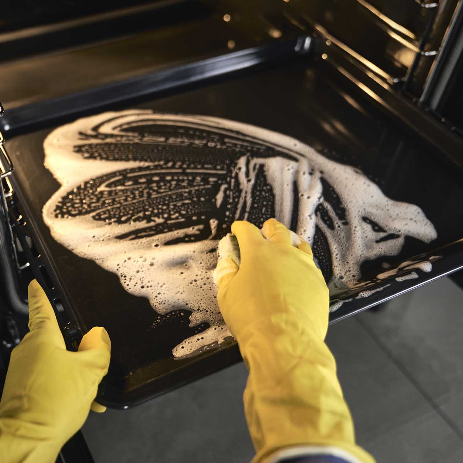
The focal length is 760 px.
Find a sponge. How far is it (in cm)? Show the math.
Pixel: (234, 253)
Endpoints: (218, 258), (297, 235)
Size in the image = √((297 - 218)² + (258 - 235)²) = 82 px
Actual size ≈ 8.5 cm
Depth = focal length · actual size / size in the image = 760 · 8.5 / 82 = 78.8 cm
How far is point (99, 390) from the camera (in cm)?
69.7
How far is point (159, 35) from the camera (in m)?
1.087
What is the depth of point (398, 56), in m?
0.971
